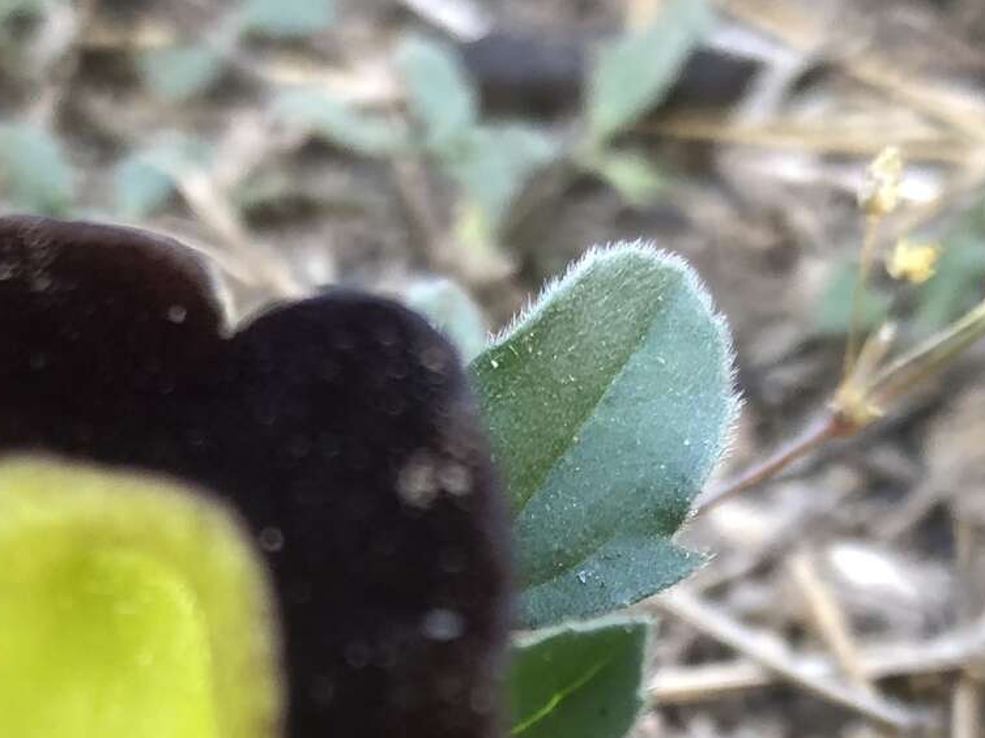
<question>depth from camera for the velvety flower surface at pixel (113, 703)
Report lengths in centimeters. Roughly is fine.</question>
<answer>12 cm</answer>
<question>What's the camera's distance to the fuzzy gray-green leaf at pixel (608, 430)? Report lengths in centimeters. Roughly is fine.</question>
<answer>14 cm</answer>
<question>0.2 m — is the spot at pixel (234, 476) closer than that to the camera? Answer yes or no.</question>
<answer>yes</answer>
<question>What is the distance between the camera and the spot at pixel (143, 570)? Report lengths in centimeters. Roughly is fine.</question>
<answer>12 cm</answer>
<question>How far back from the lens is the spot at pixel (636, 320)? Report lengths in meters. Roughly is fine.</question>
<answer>0.14 m</answer>
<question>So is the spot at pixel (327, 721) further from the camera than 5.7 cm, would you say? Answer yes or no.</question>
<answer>yes</answer>
